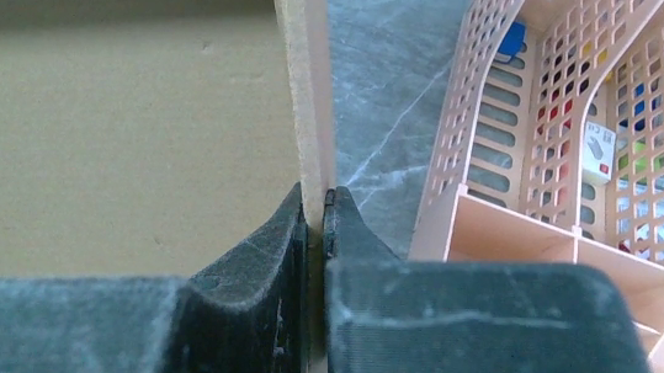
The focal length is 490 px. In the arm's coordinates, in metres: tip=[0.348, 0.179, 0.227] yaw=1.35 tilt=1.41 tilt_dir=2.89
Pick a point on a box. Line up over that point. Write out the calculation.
Box: pixel (599, 139)
Spot straight below the gripper: (285, 316)
Error right in the picture ≈ 0.275 m
Error up in the picture ≈ 0.159 m
Picture right, in the arm's axes = (cos(yaw), sin(yaw)) = (cos(1.35), sin(1.35)) = (0.219, 0.976)
Picture up, in the arm's axes = (-sin(yaw), cos(yaw)) = (-0.976, 0.219)
Move = error right × picture right + error up × picture up = 0.275 × (0.219, 0.976) + 0.159 × (-0.976, 0.219) = (-0.095, 0.303) m
Target = tip + move = (0.348, 0.179) + (-0.095, 0.303) = (0.253, 0.482) m
Distance to move = √((-0.095)² + 0.303²) = 0.318 m
Lined up before moving (within 0.02 m)? 0.318 ≥ 0.02, so no
